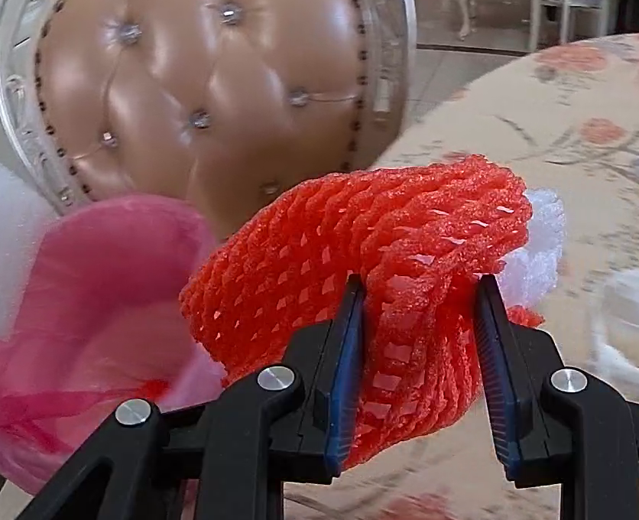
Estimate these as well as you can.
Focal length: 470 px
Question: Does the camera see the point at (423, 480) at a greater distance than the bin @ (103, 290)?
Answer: no

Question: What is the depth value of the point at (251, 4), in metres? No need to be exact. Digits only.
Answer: 0.47

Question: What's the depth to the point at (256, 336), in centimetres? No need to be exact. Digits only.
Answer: 14

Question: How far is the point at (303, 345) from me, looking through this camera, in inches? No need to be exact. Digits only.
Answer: 4

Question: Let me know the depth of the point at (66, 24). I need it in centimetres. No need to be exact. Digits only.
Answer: 46

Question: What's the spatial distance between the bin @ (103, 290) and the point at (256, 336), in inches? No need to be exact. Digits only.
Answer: 14

